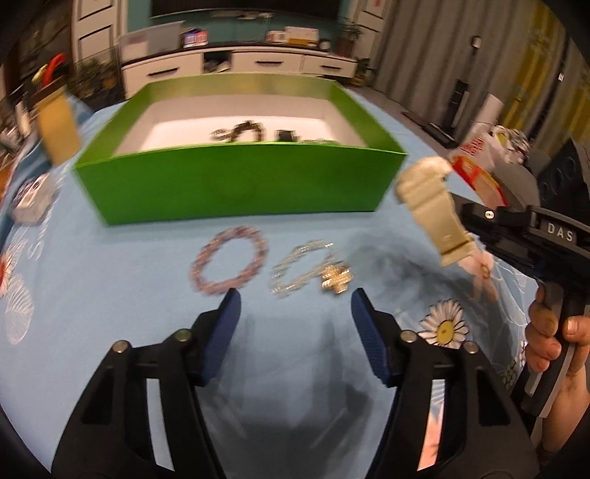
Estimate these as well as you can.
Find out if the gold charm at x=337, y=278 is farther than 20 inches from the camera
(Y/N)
N
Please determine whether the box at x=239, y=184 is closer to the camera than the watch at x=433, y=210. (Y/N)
N
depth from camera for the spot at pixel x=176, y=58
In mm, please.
1058 millimetres
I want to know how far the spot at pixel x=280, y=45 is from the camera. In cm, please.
136.5 centimetres
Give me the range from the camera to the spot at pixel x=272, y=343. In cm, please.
13.4 centimetres
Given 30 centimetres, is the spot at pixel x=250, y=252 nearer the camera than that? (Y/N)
Y
